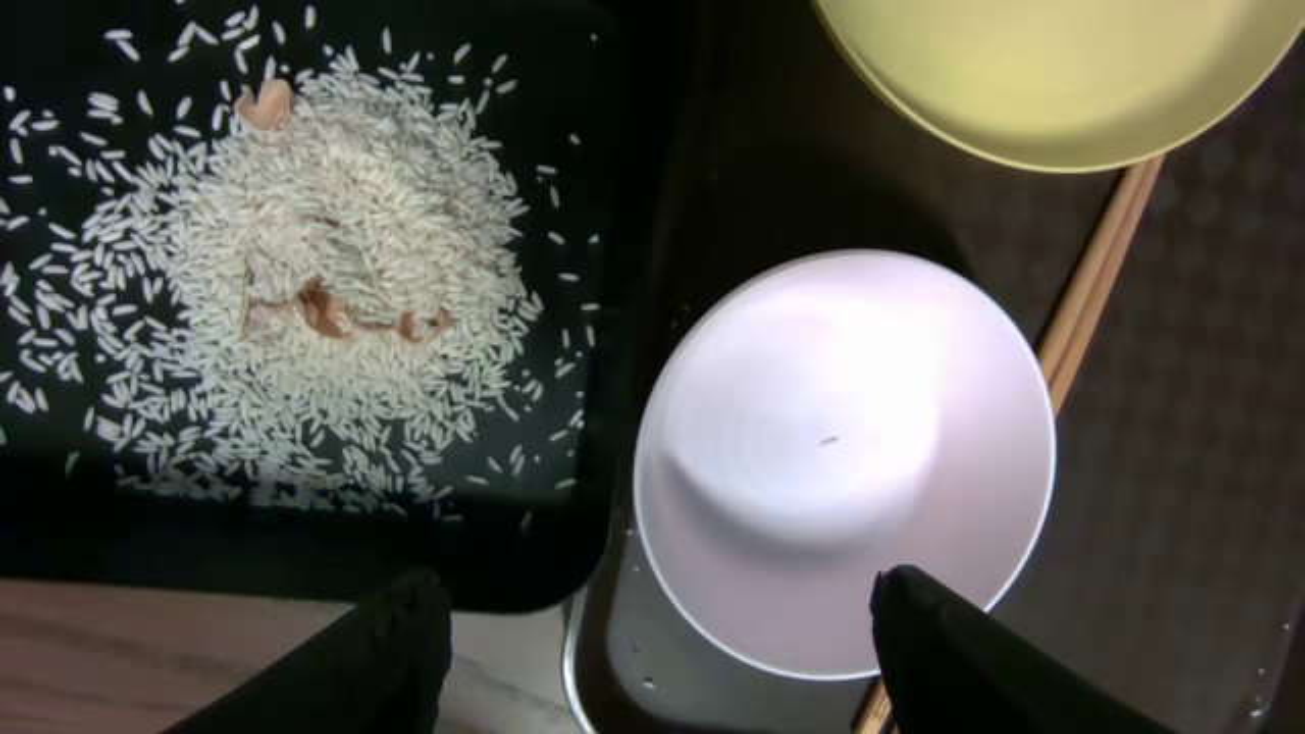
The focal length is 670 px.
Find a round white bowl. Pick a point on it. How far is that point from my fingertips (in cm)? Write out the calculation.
Where the fingertips would meet: at (651, 602), depth ~ 9.5 cm
Round white bowl: at (845, 451), depth ~ 22.5 cm
Forward = object depth - fingertip depth = 22.5 - 9.5 = 13.0 cm
Right of the fingertips ~ 6.5 cm
Down from the fingertips ~ -0.5 cm
Distance = sqrt(forward**2 + right**2 + down**2) = sqrt(13.0**2 + 6.5**2 + (-0.5)**2) = 14.5 cm
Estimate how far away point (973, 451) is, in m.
0.208
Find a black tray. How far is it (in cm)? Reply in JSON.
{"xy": [88, 531], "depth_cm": 18.5}
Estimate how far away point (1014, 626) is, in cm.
24.6
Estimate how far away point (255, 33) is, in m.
0.188
